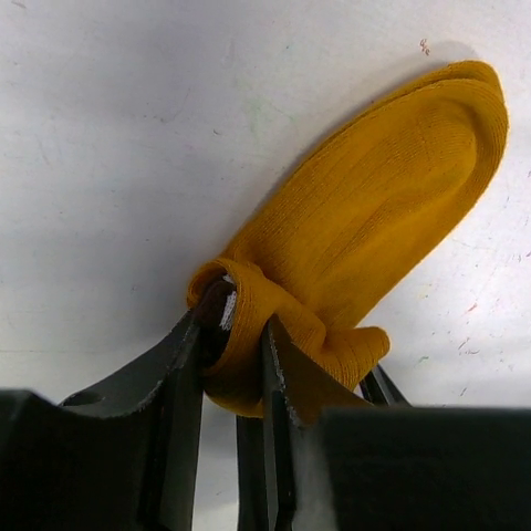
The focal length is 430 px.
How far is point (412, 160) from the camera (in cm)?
15.4
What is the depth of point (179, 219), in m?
0.14
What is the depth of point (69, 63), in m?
0.10
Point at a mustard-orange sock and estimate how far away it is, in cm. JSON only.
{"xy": [387, 188], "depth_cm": 15.7}
